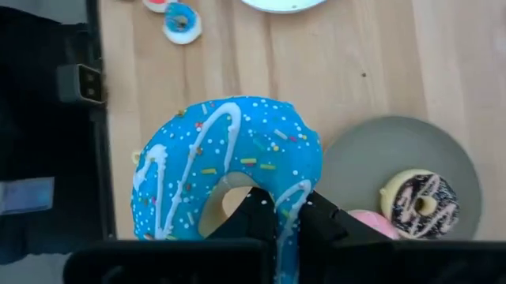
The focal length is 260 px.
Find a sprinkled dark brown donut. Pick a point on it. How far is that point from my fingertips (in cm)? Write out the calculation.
Where the fingertips would meet: pixel (278, 186), depth ≈ 10.9 cm
Sprinkled dark brown donut: pixel (418, 203), depth ≈ 29.7 cm
Forward = object depth - fingertip depth = 29.7 - 10.9 = 18.8 cm
Right of the fingertips ≈ 18.3 cm
Down from the fingertips ≈ 5.2 cm
Straight-line distance = √(forward² + right² + down²) = √(18.8² + 18.3² + 5.2²) = 26.7 cm
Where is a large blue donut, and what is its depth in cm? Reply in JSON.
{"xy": [229, 170], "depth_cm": 8.9}
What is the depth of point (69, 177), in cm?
34.6
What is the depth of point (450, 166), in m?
0.32
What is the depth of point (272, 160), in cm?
8.5
